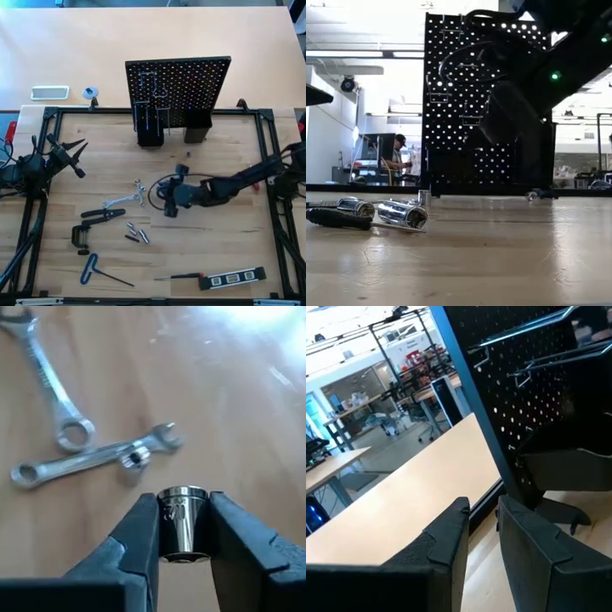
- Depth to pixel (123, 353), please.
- 10.4 inches
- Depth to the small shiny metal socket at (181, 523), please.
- 3.8 inches
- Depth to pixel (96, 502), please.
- 7.4 inches
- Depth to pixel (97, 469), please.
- 7.9 inches
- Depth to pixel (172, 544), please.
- 3.8 inches
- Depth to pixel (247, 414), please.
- 10.6 inches
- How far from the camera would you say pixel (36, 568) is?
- 6.3 inches
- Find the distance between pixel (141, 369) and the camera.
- 10.3 inches
